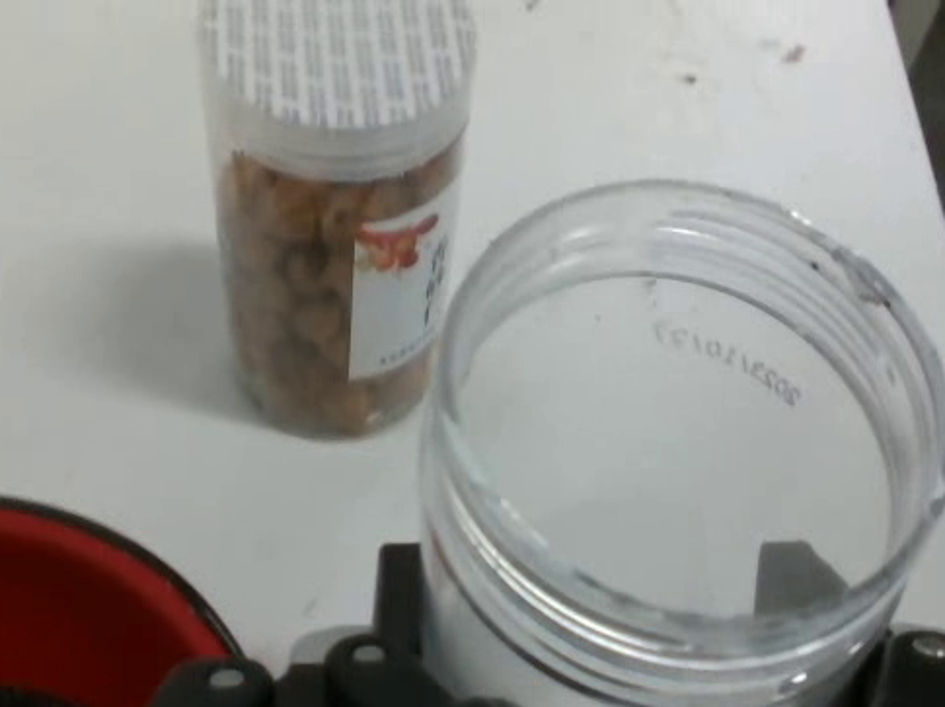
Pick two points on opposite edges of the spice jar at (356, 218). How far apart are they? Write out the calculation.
True span ≈ 6.0 cm
Edges: (219, 218), (454, 218)
Span in the image = 454 - 219 = 235 px
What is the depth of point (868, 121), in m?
0.446
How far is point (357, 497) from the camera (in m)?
0.343
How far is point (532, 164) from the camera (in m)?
0.423
